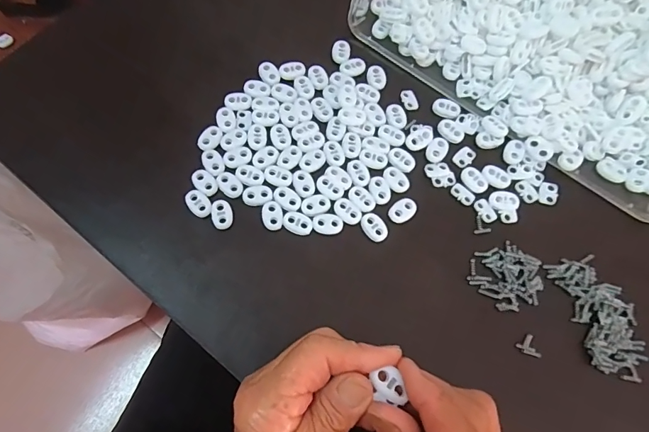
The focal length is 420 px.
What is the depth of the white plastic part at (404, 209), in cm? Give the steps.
Edges: (390, 220), (414, 201)
True size ≈ 2.3 cm
Apparent size = √((414 - 390)² + (220 - 201)²) = 31 px
Distance from the camera = focal length × true size / apparent size = 420 × 2.3 / 31 = 31.2 cm
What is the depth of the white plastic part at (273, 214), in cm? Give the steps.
Edges: (272, 200), (272, 231)
True size ≈ 2.2 cm
Apparent size = 231 - 200 = 31 px
Distance from the camera = focal length × true size / apparent size = 420 × 2.2 / 31 = 29.8 cm
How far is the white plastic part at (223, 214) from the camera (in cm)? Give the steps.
Edges: (222, 199), (222, 230)
True size ≈ 2.3 cm
Apparent size = 230 - 199 = 31 px
Distance from the camera = focal length × true size / apparent size = 420 × 2.3 / 31 = 31.2 cm
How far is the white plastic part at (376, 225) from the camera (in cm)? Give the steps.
Edges: (362, 216), (385, 238)
True size ≈ 2.4 cm
Apparent size = √((385 - 362)² + (238 - 216)²) = 32 px
Distance from the camera = focal length × true size / apparent size = 420 × 2.4 / 32 = 31.5 cm
